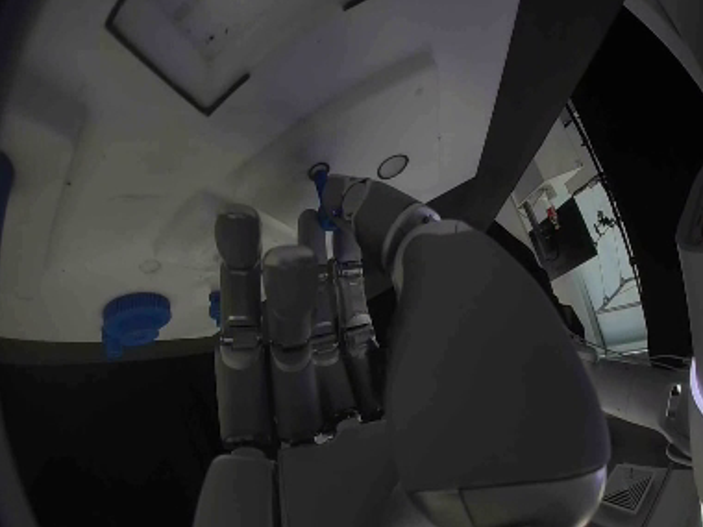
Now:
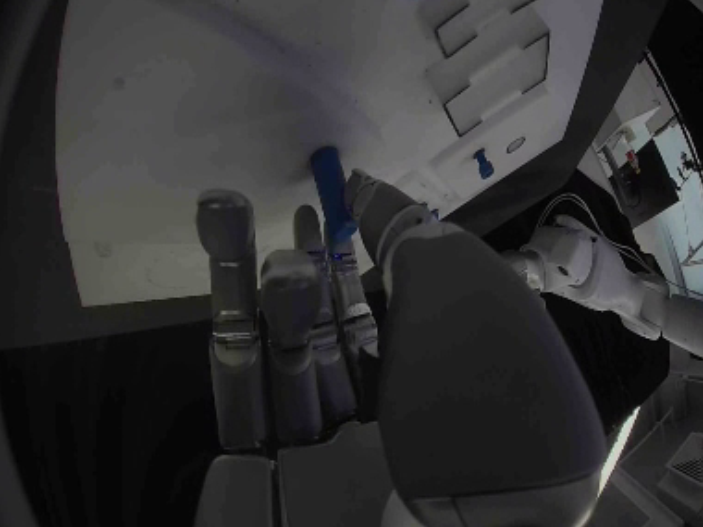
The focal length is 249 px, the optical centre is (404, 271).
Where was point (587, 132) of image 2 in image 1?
[508, 172]
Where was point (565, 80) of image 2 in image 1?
[473, 58]
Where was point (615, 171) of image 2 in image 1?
[534, 226]
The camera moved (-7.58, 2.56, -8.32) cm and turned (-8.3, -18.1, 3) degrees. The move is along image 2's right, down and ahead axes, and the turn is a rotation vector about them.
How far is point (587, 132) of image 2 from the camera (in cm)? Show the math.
In image 1: (508, 172)
Lens distortion: too large to triangulate
Depth: about 30.7 cm
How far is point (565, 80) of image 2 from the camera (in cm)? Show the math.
In image 1: (473, 58)
Lens distortion: too large to triangulate
Depth: about 16.2 cm
